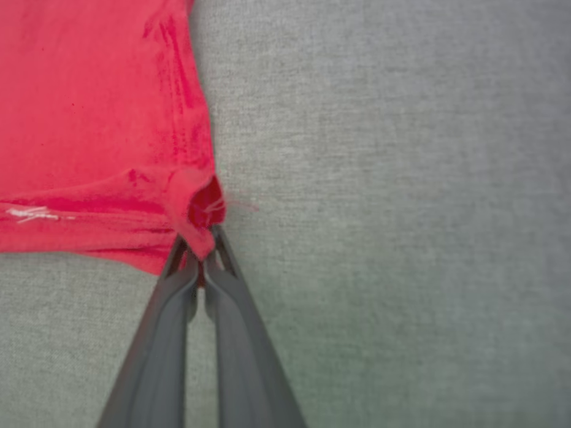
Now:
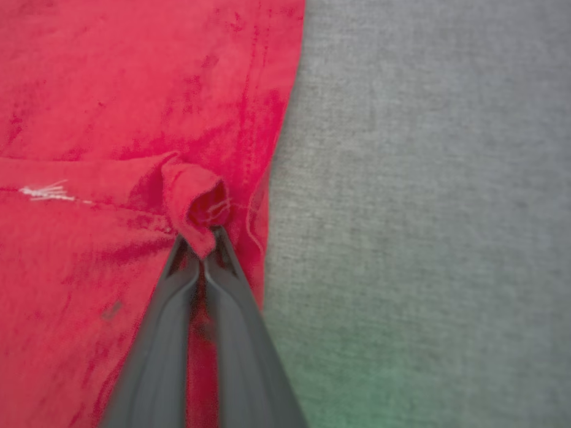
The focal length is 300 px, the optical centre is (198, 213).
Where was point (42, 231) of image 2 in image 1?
[51, 44]
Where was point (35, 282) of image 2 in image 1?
[50, 71]
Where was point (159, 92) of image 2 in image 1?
out of view
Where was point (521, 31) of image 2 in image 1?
out of view
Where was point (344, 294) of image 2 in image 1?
[237, 25]
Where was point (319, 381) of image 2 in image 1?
[227, 67]
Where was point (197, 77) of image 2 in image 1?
out of view
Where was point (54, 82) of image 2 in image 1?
out of view
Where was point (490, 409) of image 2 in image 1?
[330, 56]
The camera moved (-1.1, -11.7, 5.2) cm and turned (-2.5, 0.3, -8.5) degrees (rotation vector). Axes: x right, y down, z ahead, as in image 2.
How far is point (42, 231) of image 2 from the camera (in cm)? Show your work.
Same point in image 1: (51, 44)
Lens distortion: small
With the camera's turn undone = (51, 44) rotated by (2.5, -0.3, 8.5) degrees = (73, 5)
Parallax in y = 5 - 231 = -226 px
Pixels from centre = 5 - 213 = -208 px
Depth = (focal length · move down - pixels from centre · move ahead) / parallax = (300 · (-11.7) - (-208) · 5.2) / (-226) = (-3510 - (-1081.6)) / (-226) = -2428.4 / (-226) = 10.7 cm
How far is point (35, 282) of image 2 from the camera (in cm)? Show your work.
Same point in image 1: (50, 71)
Lens distortion: small
With the camera's turn undone = (50, 71) rotated by (2.5, -0.3, 8.5) degrees = (69, 33)
Parallax in y = 33 - 282 = -249 px
Pixels from centre = 33 - 213 = -180 px
Depth = (focal length · move down - pixels from centre · move ahead) / parallax = (300 · (-11.7) - (-180) · 5.2) / (-249) = (-3510 - (-936)) / (-249) = -2574 / (-249) = 10.3 cm
